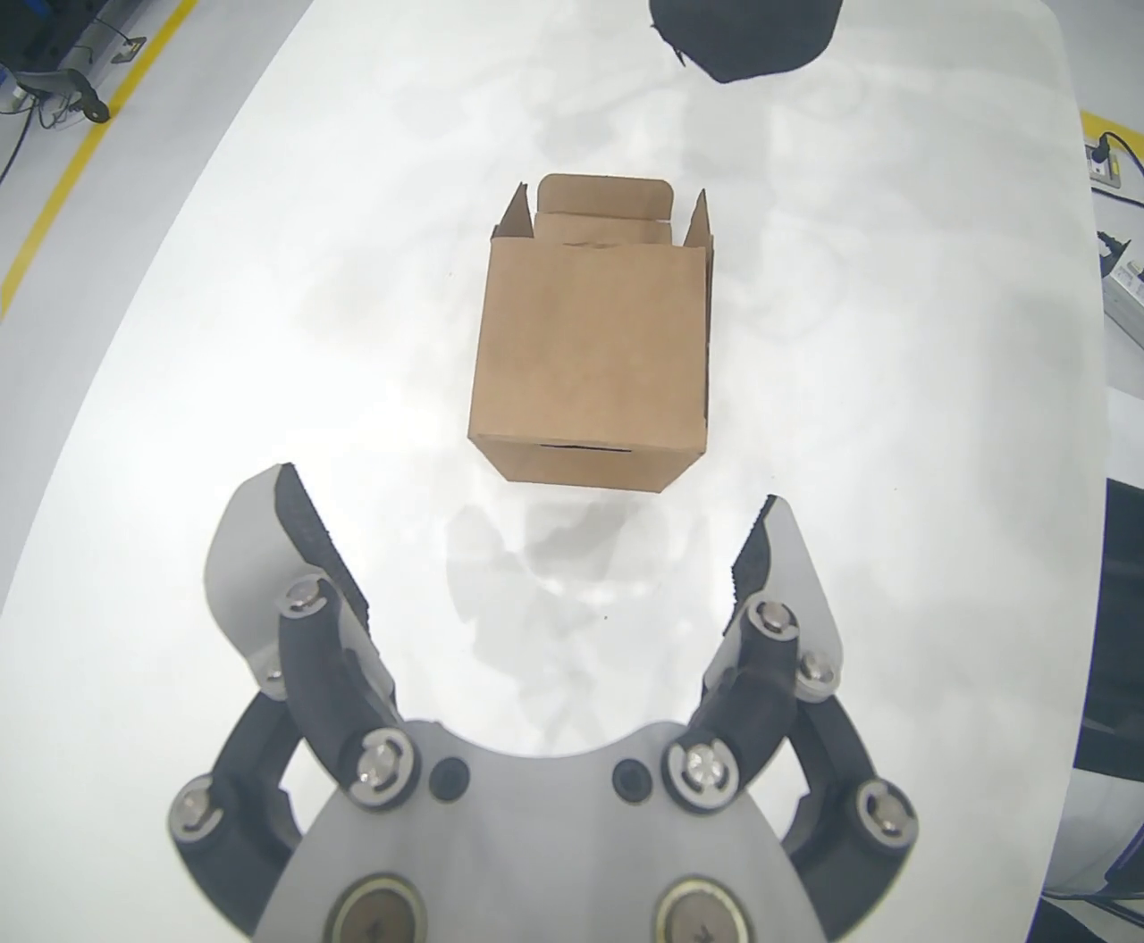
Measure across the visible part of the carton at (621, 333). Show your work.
Physical span ≈ 8.1 cm
Endpoints: (480, 322), (709, 340)
Span in the image = √((709 − 480)² + (340 − 322)²) = 230 px
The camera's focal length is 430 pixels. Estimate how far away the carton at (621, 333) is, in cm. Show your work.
Distance = focal length × physical span ÷ span in the image = 430 × 8.1 ÷ 230 = 15.1 cm
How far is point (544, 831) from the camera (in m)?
0.05
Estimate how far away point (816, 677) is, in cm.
7.8
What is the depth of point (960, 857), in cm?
17.4
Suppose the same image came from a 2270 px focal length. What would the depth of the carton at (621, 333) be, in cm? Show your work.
Distance = focal length × physical span ÷ span in the image = 2270 × 8.1 ÷ 230 = 79.9 cm
